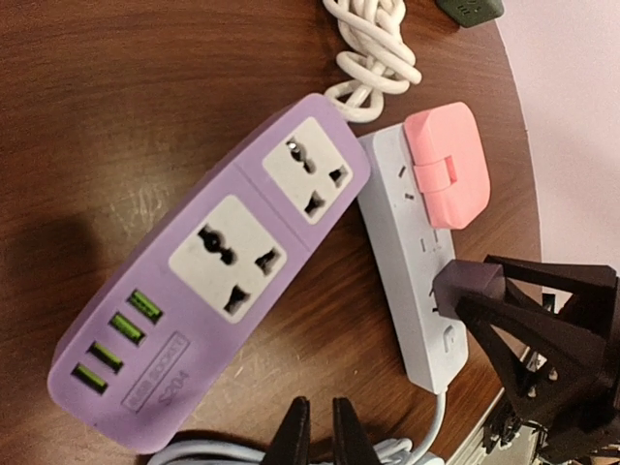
Input: What's the sideways direction that gets the gripper clear of the purple strip at pixel (x=214, y=281)?
Output: right
Input: Should the robot move its gripper left or right to get away from the dark plug at pixel (x=465, y=287)?
Output: left
Input: Against the purple strip at pixel (x=214, y=281) as a reference, what is the depth of the dark plug at pixel (x=465, y=287) relative to the camera? Answer farther or closer.
Output: farther
